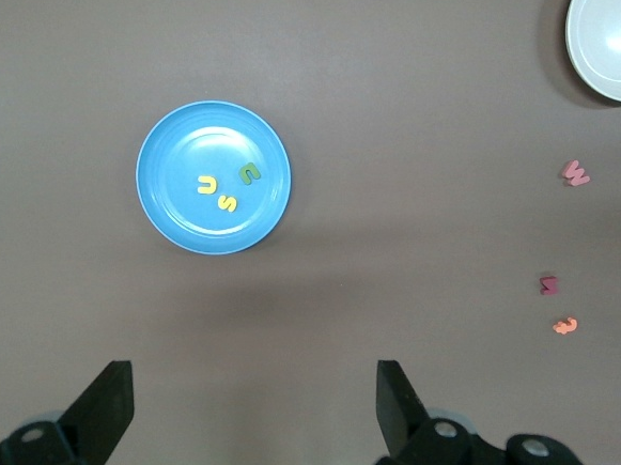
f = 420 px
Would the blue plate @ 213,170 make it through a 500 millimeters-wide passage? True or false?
True.
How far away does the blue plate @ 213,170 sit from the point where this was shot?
~547 millimeters.
